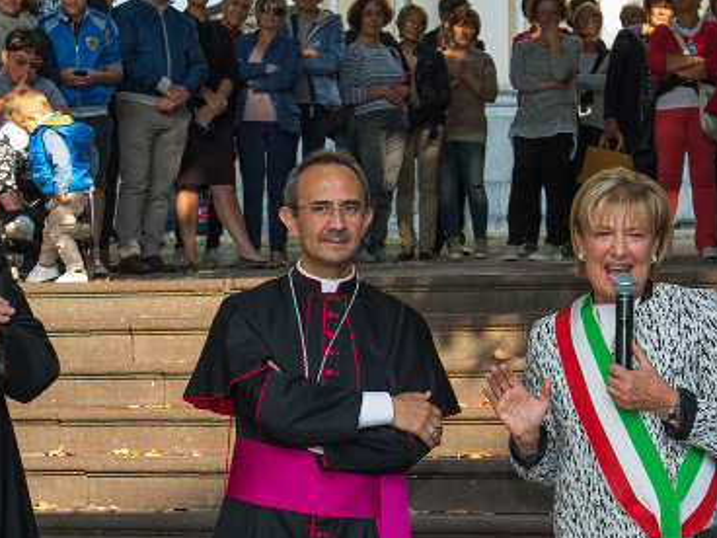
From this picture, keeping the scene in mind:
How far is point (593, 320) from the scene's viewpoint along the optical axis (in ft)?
16.8

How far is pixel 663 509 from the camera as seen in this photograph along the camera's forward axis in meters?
4.91

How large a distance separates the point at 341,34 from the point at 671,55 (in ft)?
8.69

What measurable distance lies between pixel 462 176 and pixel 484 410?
582 cm

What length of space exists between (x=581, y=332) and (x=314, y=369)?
2.33 ft

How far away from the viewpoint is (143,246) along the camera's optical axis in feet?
39.9

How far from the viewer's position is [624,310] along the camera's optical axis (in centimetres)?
481

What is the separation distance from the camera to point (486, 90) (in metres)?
13.7

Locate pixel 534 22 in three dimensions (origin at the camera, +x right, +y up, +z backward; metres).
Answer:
(1.19, 1.65, -13.29)

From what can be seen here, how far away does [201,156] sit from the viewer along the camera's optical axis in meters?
12.7

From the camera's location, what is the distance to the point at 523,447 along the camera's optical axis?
4.99 m

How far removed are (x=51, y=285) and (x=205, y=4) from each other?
3.66 meters

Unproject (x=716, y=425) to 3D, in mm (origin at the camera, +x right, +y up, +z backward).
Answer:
(897, -393, -4888)

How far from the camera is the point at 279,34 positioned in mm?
12942

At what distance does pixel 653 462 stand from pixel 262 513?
1.04 meters

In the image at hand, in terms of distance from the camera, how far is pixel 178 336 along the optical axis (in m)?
8.93

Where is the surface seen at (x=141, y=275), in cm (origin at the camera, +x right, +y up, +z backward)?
(-130, -4, -1183)

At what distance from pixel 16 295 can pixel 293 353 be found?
0.86 metres
